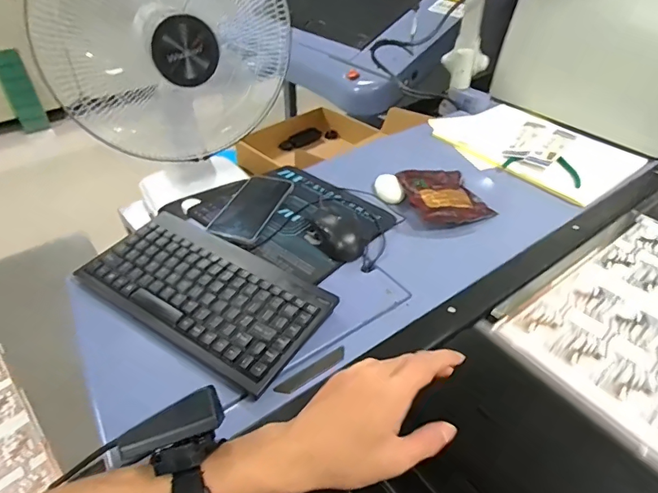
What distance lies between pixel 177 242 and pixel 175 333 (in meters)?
0.148

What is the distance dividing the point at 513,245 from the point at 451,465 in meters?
0.319

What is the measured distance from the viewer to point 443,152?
2.759 feet

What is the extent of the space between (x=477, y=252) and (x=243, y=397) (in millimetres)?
370

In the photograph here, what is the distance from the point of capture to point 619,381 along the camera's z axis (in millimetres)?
458

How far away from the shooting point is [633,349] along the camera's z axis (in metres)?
0.488

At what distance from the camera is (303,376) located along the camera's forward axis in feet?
1.482

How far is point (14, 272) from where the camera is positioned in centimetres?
90.5

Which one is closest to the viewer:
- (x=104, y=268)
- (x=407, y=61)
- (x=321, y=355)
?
(x=321, y=355)

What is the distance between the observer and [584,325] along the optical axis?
515 mm

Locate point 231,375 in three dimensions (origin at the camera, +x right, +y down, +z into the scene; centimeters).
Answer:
(-9.6, 12.8, 43.4)

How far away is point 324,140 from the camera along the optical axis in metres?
1.502

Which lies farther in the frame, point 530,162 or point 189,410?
point 530,162

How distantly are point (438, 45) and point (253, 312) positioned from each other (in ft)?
4.550

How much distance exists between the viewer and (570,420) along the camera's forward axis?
0.429m

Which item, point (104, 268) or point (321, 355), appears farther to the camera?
point (104, 268)

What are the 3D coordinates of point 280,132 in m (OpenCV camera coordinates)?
(-0.154, -0.367, 1.411)

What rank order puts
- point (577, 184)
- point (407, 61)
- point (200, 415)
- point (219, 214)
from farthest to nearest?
1. point (407, 61)
2. point (577, 184)
3. point (219, 214)
4. point (200, 415)

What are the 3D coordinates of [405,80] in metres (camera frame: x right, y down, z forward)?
(0.266, -0.579, 1.539)

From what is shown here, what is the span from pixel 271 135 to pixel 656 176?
3.311 ft

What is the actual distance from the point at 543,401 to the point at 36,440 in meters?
0.723

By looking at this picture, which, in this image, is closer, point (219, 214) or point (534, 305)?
point (534, 305)

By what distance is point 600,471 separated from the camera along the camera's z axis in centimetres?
40.3
